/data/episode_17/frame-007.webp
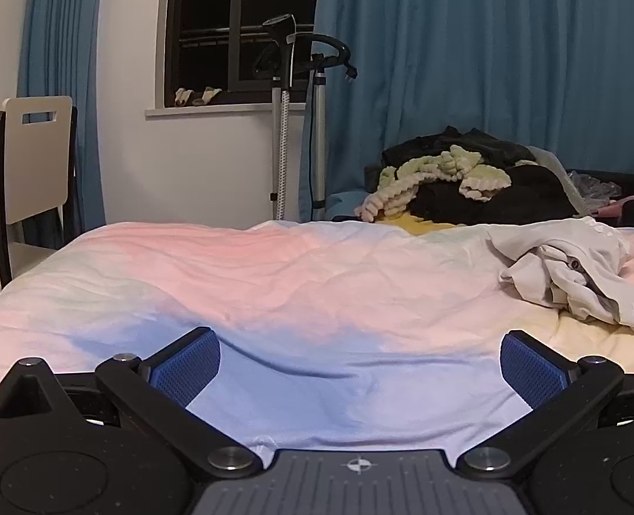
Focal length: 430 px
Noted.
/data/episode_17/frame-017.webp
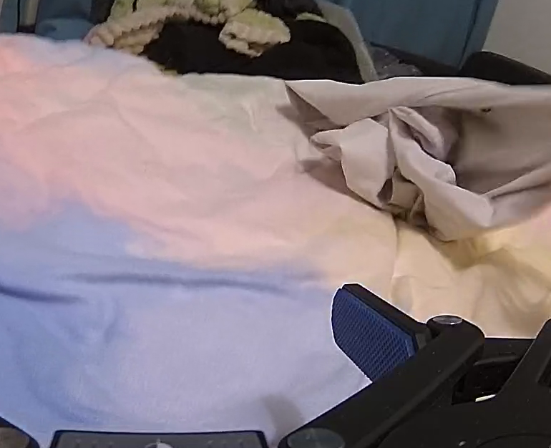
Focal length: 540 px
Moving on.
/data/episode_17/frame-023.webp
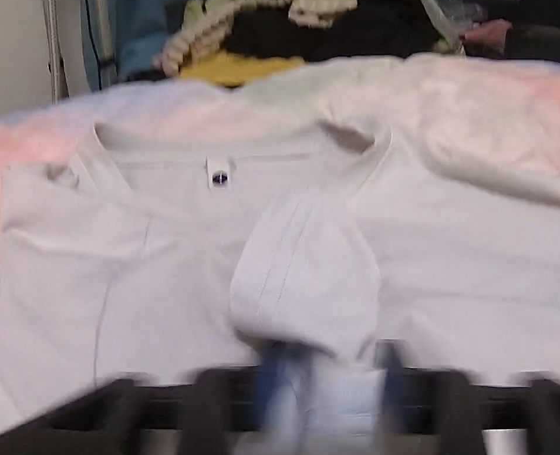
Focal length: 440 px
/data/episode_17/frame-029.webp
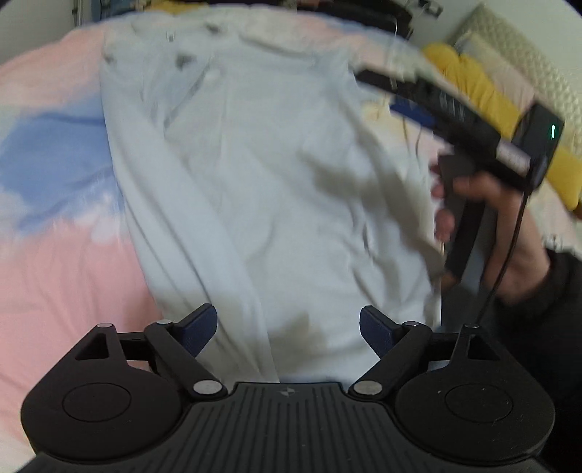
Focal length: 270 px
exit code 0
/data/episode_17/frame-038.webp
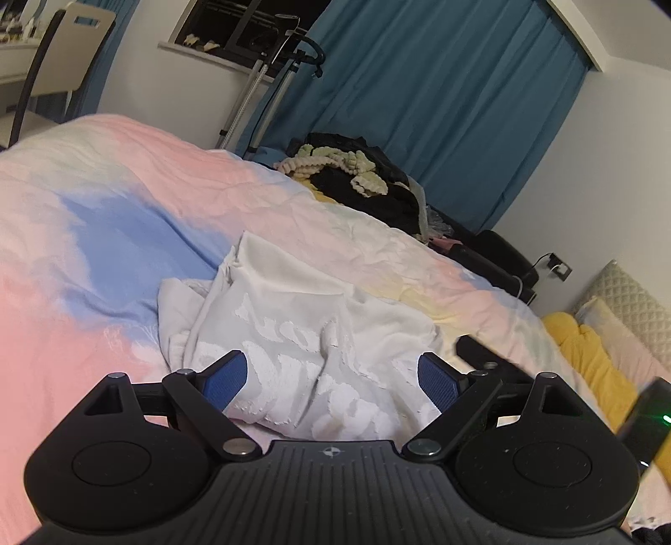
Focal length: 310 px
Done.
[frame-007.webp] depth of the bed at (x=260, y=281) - 21 inches.
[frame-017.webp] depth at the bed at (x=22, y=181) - 11 inches.
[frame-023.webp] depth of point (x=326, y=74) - 17 inches.
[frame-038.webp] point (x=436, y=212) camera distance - 68 inches.
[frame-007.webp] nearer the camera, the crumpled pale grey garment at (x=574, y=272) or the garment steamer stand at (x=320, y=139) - The crumpled pale grey garment.
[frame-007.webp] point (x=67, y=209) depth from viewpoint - 50 inches.
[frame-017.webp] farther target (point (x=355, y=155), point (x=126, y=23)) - Point (x=126, y=23).
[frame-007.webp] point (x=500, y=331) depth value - 17 inches.
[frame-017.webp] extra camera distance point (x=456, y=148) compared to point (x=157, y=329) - 8 inches.
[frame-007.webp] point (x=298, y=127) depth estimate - 63 inches.
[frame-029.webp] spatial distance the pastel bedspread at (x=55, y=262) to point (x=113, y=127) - 7 inches.
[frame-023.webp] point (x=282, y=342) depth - 5 inches.
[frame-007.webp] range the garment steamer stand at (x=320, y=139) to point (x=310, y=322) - 40 inches.
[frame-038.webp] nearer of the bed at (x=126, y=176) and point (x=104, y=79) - The bed at (x=126, y=176).
